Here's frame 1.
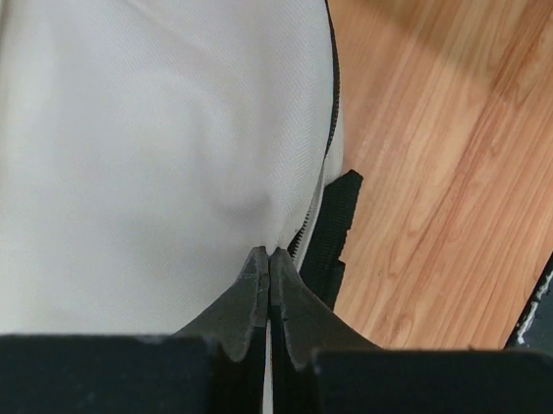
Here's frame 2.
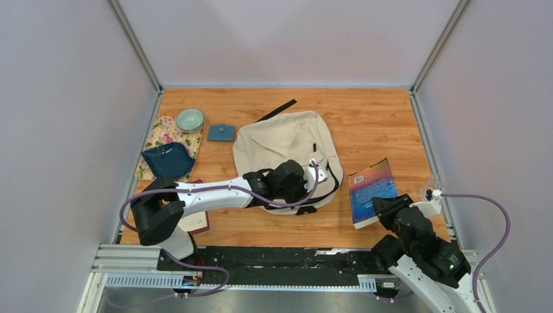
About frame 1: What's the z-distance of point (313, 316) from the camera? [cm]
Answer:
8.8
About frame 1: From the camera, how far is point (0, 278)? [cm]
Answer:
19.5
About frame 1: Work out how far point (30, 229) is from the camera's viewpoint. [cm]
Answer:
19.5
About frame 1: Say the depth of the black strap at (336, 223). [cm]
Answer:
22.3
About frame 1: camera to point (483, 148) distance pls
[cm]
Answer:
22.5
